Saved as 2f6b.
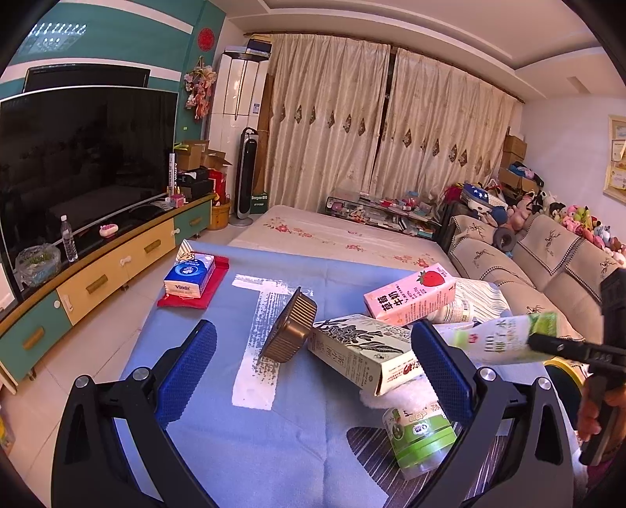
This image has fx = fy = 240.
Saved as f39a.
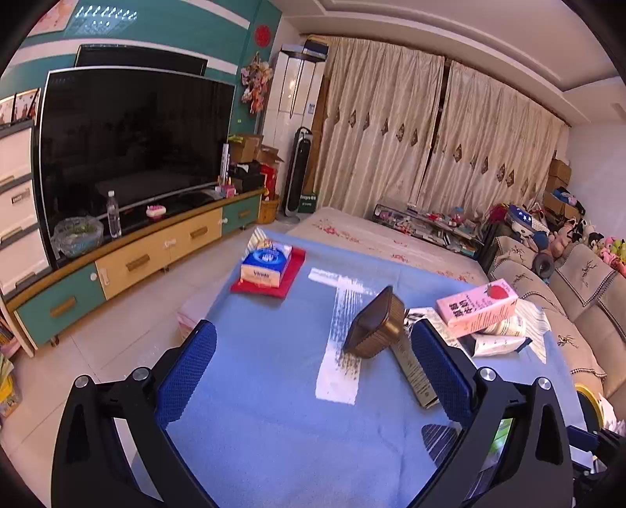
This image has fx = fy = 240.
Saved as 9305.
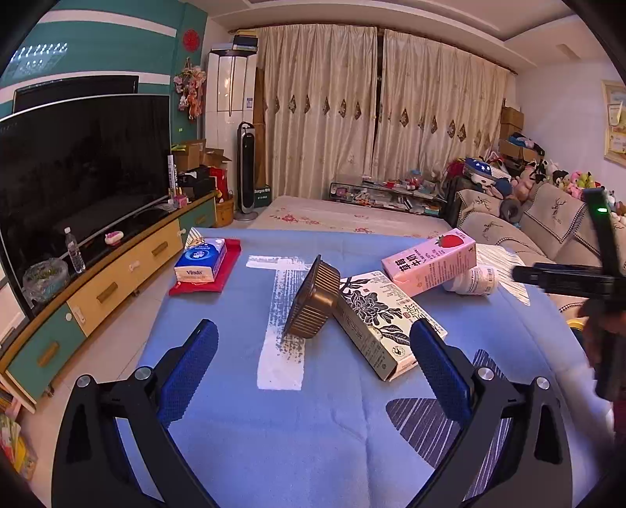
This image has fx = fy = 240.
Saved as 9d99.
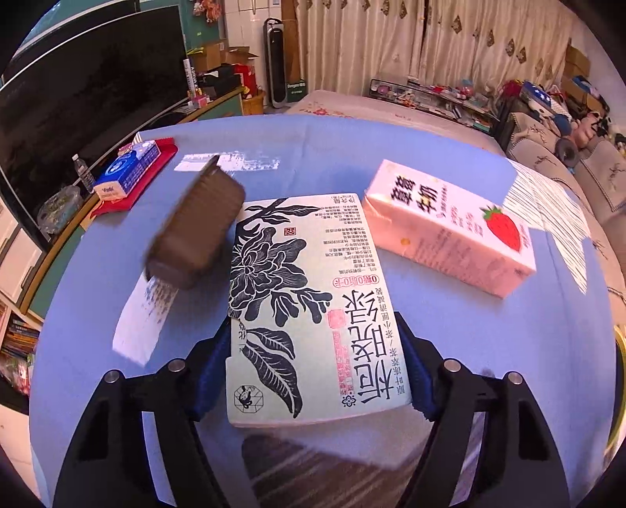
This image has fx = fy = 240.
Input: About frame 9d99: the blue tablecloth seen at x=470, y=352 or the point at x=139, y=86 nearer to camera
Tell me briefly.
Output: The blue tablecloth seen at x=470, y=352 is closer.
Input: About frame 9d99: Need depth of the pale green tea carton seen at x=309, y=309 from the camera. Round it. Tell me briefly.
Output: Its depth is about 0.10 m.
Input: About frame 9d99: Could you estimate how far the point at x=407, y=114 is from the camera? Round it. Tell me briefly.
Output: I'd estimate 1.60 m.
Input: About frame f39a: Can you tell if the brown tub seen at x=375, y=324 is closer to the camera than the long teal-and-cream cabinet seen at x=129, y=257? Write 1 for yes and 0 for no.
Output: 1
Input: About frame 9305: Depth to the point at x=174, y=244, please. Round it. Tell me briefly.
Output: I'd estimate 1.49 m.
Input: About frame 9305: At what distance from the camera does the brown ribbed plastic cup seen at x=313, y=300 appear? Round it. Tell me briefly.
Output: Maybe 0.19 m.
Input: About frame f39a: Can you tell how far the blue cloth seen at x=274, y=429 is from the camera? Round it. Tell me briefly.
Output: Roughly 0.15 m from the viewpoint.
